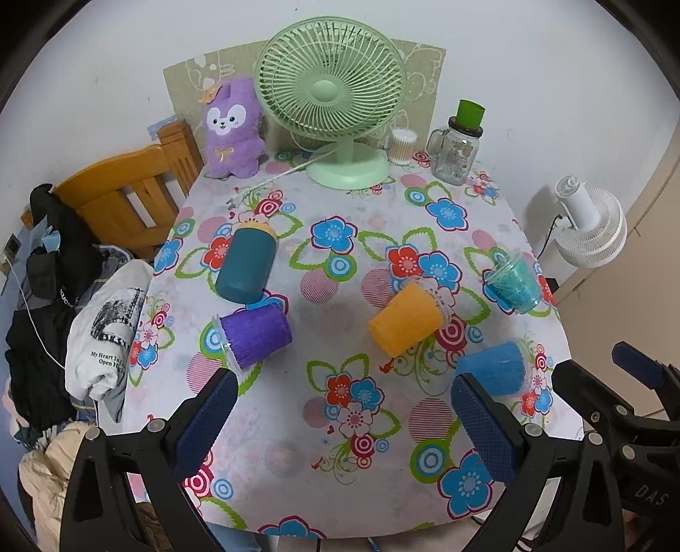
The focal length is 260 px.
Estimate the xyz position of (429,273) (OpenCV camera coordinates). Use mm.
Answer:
(132, -34, 381)

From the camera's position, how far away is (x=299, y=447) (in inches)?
10.36

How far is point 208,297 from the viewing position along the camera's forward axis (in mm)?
357

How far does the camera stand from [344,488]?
0.239 meters

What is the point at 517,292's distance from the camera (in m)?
0.317

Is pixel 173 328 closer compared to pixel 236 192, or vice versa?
pixel 173 328

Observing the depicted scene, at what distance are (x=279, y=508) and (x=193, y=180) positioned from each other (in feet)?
2.269

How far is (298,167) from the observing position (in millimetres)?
490

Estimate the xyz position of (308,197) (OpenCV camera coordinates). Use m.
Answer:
(-0.063, -0.185, 0.463)

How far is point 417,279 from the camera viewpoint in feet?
1.232

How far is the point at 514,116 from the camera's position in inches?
17.37

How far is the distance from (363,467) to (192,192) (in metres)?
0.605

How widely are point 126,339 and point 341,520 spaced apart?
0.537 m

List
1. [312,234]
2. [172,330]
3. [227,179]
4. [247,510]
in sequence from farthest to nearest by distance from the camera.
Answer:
[227,179], [312,234], [172,330], [247,510]

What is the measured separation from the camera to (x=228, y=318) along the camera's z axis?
0.272m

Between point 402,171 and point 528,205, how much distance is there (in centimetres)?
56.0

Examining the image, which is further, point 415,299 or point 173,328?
point 173,328

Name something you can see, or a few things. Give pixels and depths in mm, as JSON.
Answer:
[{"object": "orange cup", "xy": [406, 325], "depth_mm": 286}, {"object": "green fan", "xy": [332, 89], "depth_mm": 264}, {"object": "table", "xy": [340, 488], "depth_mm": 239}]
